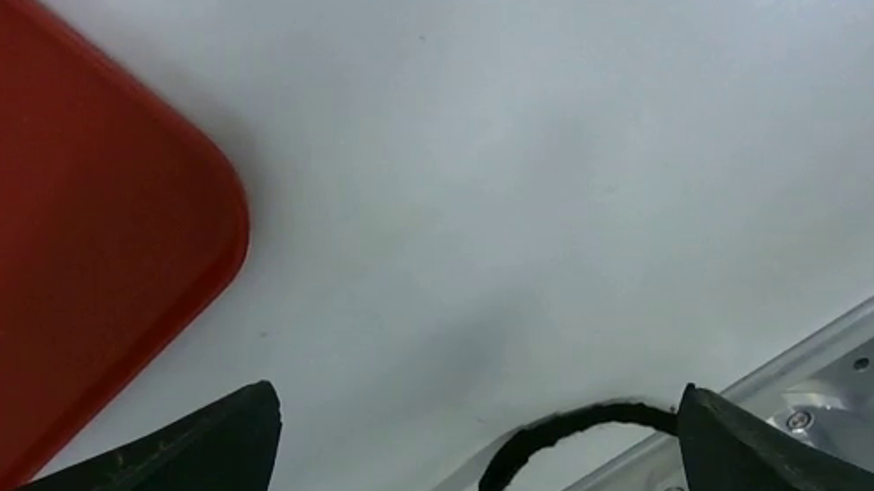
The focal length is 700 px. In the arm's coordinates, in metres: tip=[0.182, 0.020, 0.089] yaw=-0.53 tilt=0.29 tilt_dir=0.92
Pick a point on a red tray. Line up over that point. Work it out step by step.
Red tray: pixel (89, 213)
Spot straight below the gripper: (475, 219)
Gap right in the image ≈ -0.118 m
Gap up in the image ≈ 0.009 m
Image right, in the arm's axes = (cos(yaw), sin(yaw)) = (cos(-0.53), sin(-0.53)) = (0.863, -0.506)
Image up, in the arm's axes = (-sin(yaw), cos(yaw)) = (0.506, 0.863)
Move = gap right × image right + gap up × image up = -0.118 × (0.863, -0.506) + 0.009 × (0.506, 0.863) = (-0.097, 0.067) m
Target = tip + move = (0.182, 0.020) + (-0.097, 0.067) = (0.085, 0.087) m
Distance to move = √((-0.097)² + 0.067²) = 0.118 m
Already lined up (within 0.02 m)? 0.118 ≥ 0.02, so no
